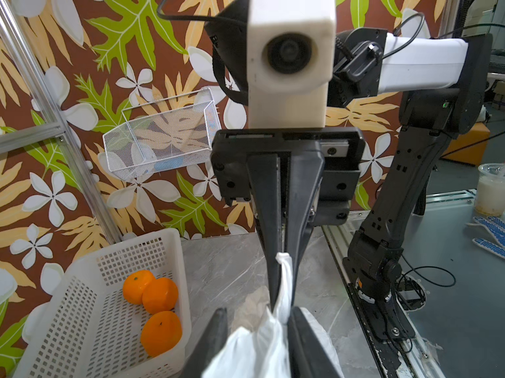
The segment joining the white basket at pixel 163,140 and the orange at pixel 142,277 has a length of thirty-six centimetres.
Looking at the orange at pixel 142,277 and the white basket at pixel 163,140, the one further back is the white basket.
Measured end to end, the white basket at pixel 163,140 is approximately twenty-nine centimetres.
